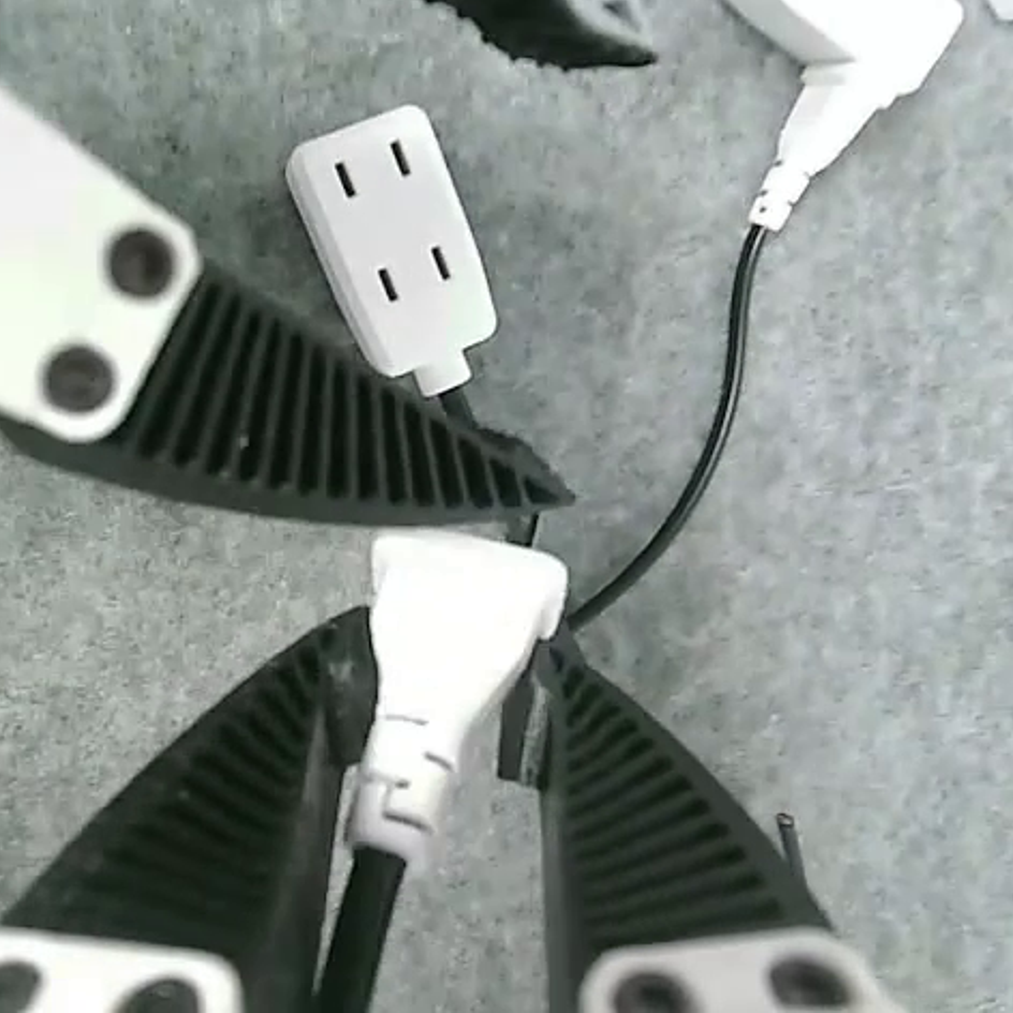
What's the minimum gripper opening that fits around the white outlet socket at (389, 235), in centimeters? My estimate is 3.1 cm.
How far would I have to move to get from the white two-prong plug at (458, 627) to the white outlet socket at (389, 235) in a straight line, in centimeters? Just about 10.8 cm.
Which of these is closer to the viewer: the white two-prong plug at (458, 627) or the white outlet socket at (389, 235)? The white two-prong plug.
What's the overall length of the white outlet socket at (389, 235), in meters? That's around 0.057 m.
